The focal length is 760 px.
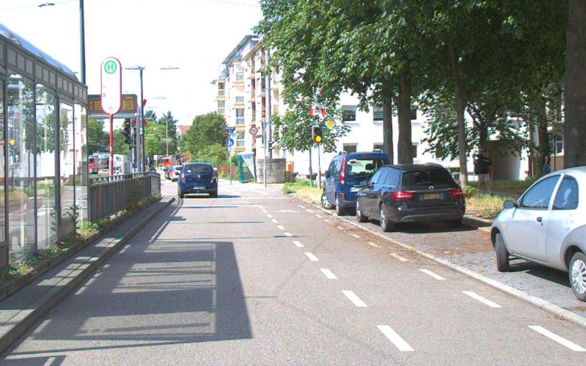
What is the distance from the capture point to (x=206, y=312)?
25.7ft

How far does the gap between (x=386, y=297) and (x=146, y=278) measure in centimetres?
324

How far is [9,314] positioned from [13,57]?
3042 millimetres

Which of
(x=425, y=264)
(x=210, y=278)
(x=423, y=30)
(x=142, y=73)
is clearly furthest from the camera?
(x=142, y=73)

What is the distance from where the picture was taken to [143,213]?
2118 cm

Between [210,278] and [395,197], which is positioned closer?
[210,278]

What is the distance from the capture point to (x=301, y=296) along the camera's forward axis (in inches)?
350

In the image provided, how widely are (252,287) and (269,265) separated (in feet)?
6.09

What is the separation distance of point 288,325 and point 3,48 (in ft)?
14.0

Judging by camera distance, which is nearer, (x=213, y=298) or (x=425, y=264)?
(x=213, y=298)

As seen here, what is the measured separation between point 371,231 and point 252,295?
9.17 meters

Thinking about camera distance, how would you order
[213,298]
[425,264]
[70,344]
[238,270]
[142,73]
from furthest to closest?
[142,73], [425,264], [238,270], [213,298], [70,344]

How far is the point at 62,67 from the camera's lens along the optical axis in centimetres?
1247

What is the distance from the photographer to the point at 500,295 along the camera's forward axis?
30.3 ft

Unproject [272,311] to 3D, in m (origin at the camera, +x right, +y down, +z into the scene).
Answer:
(-0.22, 1.29, 7.99)

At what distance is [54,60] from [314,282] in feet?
18.8

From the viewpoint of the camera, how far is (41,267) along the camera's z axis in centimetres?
920

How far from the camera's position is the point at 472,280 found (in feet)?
34.4

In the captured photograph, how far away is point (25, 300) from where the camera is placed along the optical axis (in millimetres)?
7793

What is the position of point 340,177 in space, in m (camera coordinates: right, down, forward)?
(1.38, -0.16, 22.47)

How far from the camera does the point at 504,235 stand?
1102cm

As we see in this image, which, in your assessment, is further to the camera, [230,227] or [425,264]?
[230,227]

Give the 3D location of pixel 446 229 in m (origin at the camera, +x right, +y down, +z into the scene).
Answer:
(3.41, 0.99, 17.18)
